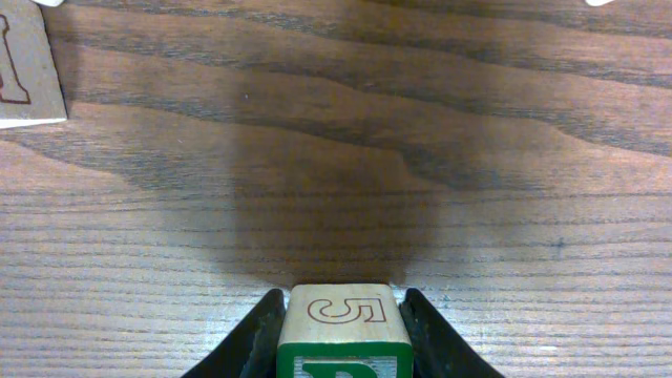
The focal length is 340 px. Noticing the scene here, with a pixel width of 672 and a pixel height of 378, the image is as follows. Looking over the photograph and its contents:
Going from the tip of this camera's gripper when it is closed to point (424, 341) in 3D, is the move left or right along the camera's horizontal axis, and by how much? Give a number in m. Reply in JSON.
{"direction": "right", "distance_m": 0.019}

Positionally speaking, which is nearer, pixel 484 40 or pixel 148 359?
pixel 484 40

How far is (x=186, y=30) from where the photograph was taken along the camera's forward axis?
0.089m

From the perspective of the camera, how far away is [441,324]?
7.2 centimetres

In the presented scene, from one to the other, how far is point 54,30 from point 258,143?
0.060 metres

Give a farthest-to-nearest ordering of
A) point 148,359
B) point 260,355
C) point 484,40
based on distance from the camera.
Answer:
1. point 148,359
2. point 484,40
3. point 260,355

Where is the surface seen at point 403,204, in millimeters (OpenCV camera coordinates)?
(19, 4, 99)

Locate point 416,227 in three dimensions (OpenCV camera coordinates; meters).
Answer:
(0.023, 0.011, 0.101)

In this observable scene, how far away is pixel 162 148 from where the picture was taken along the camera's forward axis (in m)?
0.095

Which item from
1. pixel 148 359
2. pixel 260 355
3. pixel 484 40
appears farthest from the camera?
pixel 148 359

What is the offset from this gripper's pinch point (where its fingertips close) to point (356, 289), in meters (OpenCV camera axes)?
(0.006, -0.006, 0.001)

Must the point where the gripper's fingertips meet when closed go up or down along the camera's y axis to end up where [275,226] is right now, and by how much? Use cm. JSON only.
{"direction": "up", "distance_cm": 2.3}

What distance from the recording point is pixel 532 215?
0.329ft

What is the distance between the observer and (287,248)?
0.335ft

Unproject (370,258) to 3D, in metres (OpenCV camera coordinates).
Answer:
(0.009, 0.021, 0.103)

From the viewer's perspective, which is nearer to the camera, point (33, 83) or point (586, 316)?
point (33, 83)

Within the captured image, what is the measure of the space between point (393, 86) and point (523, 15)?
0.038 metres

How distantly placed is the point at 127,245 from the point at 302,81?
7.1 cm

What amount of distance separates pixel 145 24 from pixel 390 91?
0.219 ft

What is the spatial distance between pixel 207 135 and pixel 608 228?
0.121 m

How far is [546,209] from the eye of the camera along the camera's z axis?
100 mm

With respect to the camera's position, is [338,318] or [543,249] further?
[543,249]

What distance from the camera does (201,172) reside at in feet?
0.318

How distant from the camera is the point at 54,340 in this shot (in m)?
0.108

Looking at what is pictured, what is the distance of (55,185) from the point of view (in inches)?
3.84

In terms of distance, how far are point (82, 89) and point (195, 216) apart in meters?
0.046

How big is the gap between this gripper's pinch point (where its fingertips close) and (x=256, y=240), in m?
0.030
